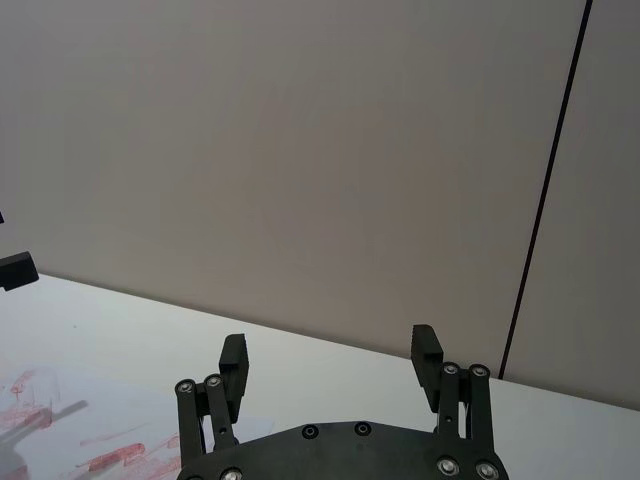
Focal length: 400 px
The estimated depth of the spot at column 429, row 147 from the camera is 362 millimeters.
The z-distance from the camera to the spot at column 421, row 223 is 395 millimeters.
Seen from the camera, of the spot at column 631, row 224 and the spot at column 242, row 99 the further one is the spot at column 242, row 99.
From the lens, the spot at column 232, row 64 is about 401 millimeters away.
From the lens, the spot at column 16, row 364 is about 445 millimeters away.
